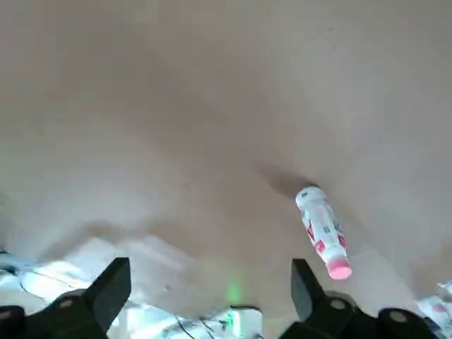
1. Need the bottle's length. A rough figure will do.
Roughly 8 in
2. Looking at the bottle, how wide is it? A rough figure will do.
Roughly 3 in
